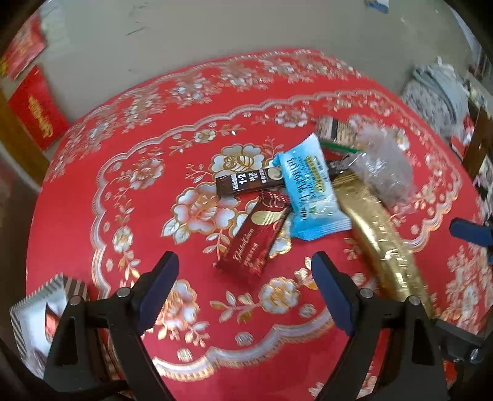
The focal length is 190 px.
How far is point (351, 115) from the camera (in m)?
0.240
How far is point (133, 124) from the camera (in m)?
0.263
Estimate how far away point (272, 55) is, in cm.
39.6
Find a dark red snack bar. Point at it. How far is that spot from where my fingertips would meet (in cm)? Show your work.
Where the fingertips would meet: pixel (243, 253), depth ≈ 13.1 cm
Dark red snack bar: pixel (254, 236), depth ≈ 14.3 cm
Ahead = object depth - fingertip depth = 14.3 - 13.1 = 1.2 cm
Right of the fingertips ≈ 0.8 cm
Down from the fingertips ≈ -1.0 cm
Total distance = sqrt(ahead^2 + right^2 + down^2) = sqrt(1.2^2 + 0.8^2 + (-1.0)^2) = 1.8 cm
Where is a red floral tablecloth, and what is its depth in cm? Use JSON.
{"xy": [139, 222], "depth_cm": 16.9}
